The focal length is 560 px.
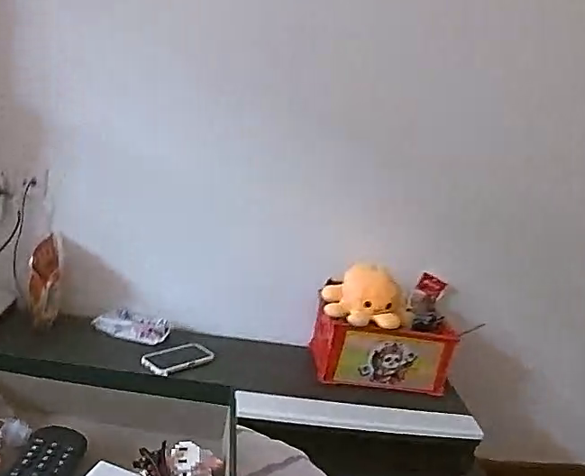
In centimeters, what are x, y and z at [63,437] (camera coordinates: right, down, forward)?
(-17.1, 14.9, 37.4)

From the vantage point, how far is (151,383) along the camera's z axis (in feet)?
1.421

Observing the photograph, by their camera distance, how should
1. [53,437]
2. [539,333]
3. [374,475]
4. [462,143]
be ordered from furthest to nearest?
[539,333]
[462,143]
[374,475]
[53,437]

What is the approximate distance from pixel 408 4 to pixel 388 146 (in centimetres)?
37.0

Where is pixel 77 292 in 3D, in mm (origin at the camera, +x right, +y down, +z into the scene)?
(-551, 133, 1347)

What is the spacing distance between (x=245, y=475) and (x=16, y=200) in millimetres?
1115

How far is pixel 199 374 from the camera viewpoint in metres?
1.180

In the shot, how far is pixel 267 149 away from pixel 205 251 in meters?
0.295

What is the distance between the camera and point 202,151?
4.302 ft

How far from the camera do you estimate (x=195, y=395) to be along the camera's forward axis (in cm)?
43.9

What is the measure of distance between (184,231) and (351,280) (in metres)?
0.423

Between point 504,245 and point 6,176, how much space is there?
131.7 cm

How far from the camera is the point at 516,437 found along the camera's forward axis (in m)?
1.614

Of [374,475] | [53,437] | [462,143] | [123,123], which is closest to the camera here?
[53,437]

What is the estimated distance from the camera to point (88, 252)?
1.328 m

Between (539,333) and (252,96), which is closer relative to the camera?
(252,96)

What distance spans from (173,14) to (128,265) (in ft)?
2.080

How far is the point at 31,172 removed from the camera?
126.6cm

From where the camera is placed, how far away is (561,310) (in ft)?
5.013

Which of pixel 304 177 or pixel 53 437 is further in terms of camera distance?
pixel 304 177

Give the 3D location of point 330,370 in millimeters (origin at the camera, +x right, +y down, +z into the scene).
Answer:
(91, 300, 1255)

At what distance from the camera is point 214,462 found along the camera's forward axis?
0.379 m

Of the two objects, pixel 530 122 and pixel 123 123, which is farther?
pixel 530 122
